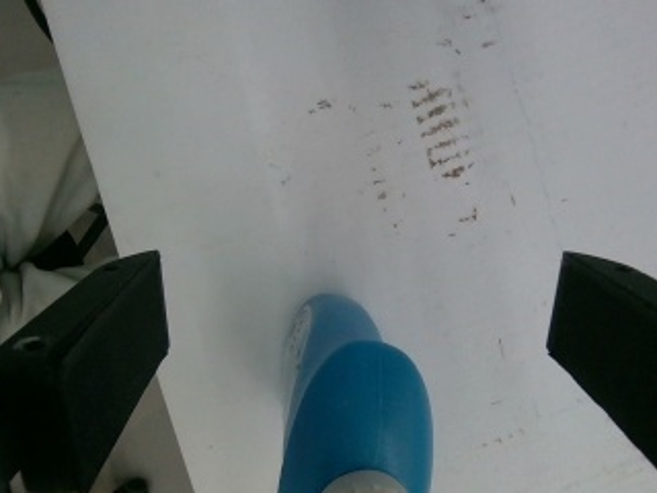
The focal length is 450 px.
Q1. Is the point at (x=442, y=311) less than 20 inches away from where the picture was taken?
A1. yes

Q2. Is the bottle @ (x=358, y=409) less than 8.6 inches away from where the picture was taken?
A2. yes

Q3. Is the point at (x=545, y=266) less than 16 inches away from where the picture was taken?
A3. yes

Q4. Is the point at (x=239, y=173) less than 20 inches away from where the picture was taken?
A4. yes

Q5. Is the point at (x=360, y=146) less than 20 inches away from where the picture was taken?
A5. yes

Q6. Is the point at (x=130, y=190) less than 20 inches away from where the picture was taken?
A6. yes

Q7. Quick sanity check: the point at (x=68, y=440) more than 5.4 inches out from the camera?
A7. no

